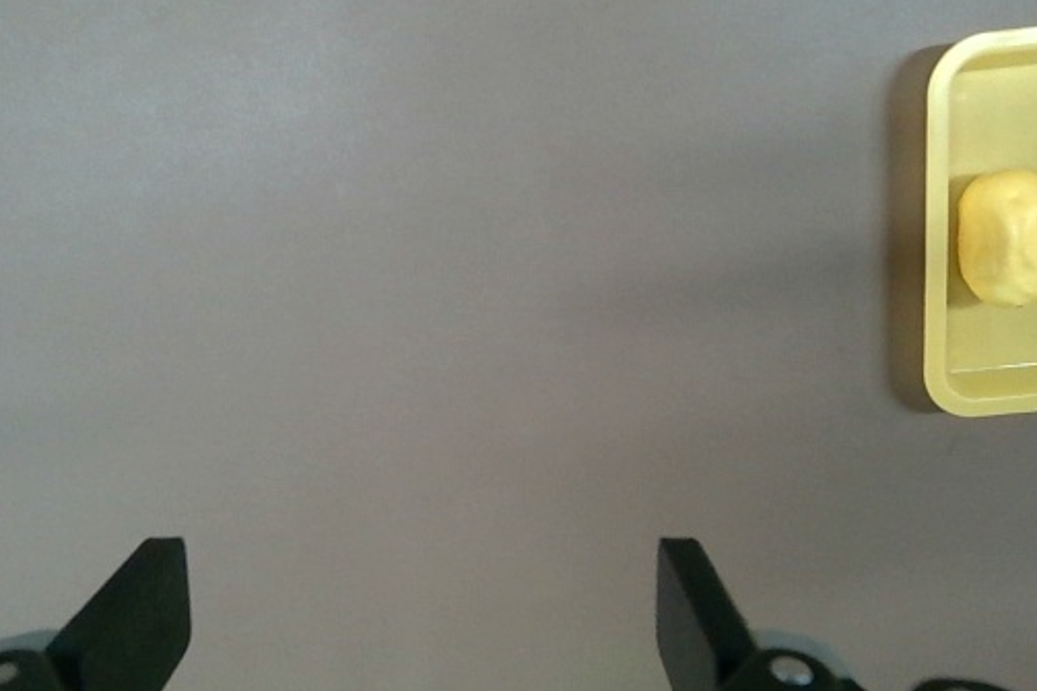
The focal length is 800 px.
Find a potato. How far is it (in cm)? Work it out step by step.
Pixel: (1013, 240)
Opposite edges: (1013, 170), (1013, 306)
Size in pixels = 306 − 170 = 136 px
Real size ≈ 9.1 cm
Depth = focal length × real size ÷ size in pixels = 800 × 9.1 ÷ 136 = 53.5 cm
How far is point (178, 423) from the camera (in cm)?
61.4
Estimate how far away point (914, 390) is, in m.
0.58
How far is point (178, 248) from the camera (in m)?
0.59
